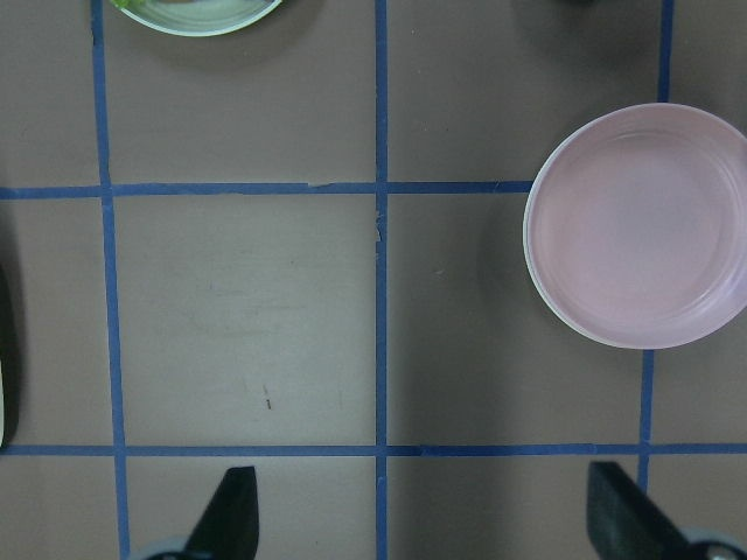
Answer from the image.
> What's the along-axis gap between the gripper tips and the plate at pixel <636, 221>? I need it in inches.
12.7 inches along the approach axis.
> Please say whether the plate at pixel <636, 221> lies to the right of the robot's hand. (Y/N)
Y
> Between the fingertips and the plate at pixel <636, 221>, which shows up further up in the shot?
The plate at pixel <636, 221> is further up in the shot.
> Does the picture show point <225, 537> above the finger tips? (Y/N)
N.
